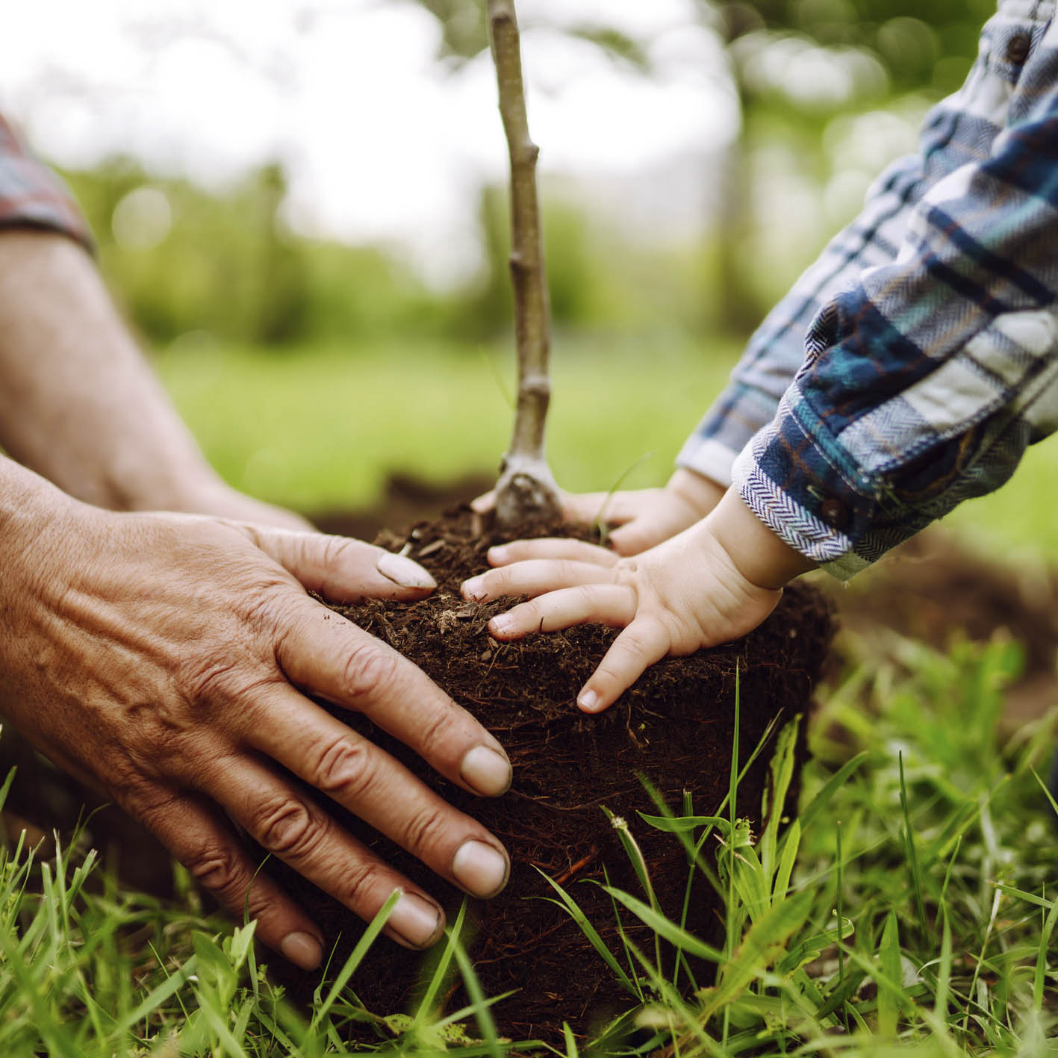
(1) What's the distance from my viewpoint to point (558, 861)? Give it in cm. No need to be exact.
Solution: 40
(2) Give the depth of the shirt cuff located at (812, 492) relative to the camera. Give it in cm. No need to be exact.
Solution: 37
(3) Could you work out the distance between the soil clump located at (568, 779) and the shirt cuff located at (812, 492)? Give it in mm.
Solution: 123
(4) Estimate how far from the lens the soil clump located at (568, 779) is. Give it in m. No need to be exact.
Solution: 0.39
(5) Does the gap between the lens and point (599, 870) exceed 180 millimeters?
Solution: Yep
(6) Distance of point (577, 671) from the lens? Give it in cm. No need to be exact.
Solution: 39
